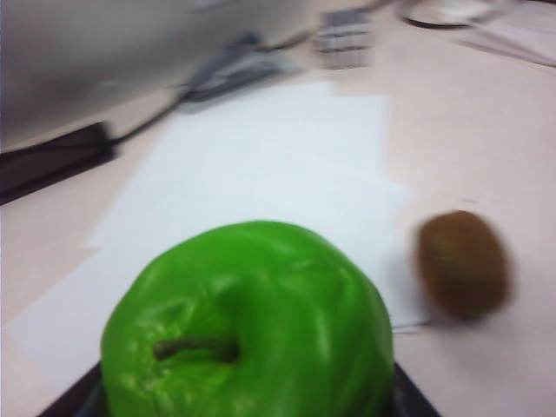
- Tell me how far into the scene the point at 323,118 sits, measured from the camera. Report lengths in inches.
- 18.3 in.
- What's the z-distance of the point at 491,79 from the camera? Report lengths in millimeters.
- 467 mm.
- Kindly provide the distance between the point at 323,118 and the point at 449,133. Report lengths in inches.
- 5.5 in.
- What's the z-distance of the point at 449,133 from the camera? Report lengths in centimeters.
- 40.4 cm.
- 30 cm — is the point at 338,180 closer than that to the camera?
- No.
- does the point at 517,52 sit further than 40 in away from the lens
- No.
